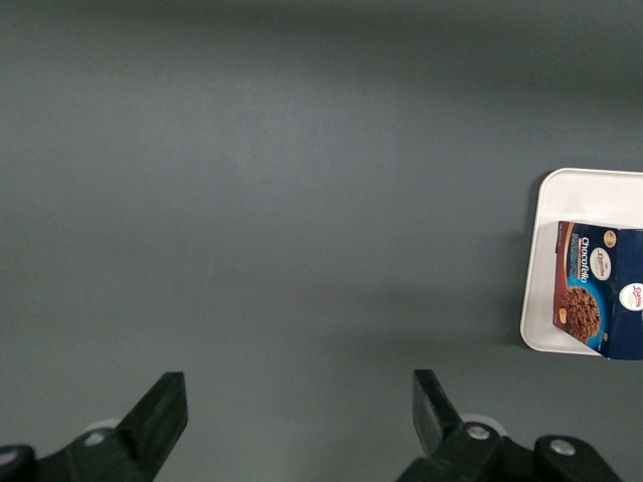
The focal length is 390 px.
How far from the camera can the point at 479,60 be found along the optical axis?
51.7 cm

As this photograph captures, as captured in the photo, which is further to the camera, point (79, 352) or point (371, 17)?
point (79, 352)

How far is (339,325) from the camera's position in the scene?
0.583m

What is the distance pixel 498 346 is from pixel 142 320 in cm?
54.0

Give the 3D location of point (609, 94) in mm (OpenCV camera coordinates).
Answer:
(380, -202, 516)

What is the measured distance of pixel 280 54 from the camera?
523mm

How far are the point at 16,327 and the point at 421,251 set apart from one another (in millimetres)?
627

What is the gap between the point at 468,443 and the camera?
0.099 m

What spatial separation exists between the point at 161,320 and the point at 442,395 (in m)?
0.549

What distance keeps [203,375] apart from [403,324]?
0.316 metres

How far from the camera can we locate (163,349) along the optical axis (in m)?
0.596

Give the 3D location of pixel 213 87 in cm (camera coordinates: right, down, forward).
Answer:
(-15.2, -21.7, 53.2)

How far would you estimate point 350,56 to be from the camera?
20.54 inches

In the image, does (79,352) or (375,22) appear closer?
(375,22)

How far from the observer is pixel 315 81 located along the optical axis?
0.527m

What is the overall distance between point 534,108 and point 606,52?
0.113 metres

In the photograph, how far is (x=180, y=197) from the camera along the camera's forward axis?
1.828 ft

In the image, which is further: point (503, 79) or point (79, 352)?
point (79, 352)

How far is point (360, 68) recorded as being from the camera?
1.717 ft

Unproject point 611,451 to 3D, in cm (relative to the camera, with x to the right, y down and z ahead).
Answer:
(44.5, 31.8, 60.3)

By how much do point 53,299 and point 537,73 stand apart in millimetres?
765
